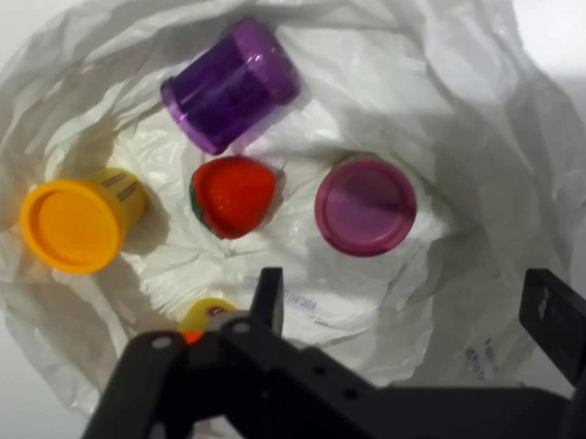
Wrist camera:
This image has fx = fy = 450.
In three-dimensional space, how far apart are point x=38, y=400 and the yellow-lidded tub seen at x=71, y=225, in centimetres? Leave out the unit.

20.1

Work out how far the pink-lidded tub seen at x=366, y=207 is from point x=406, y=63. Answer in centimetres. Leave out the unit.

7.9

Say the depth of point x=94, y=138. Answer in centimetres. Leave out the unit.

25.5

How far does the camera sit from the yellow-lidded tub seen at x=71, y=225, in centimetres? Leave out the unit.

24.1

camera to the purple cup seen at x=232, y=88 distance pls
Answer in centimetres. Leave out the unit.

21.9

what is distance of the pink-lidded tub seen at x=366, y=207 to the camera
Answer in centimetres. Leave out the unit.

22.4

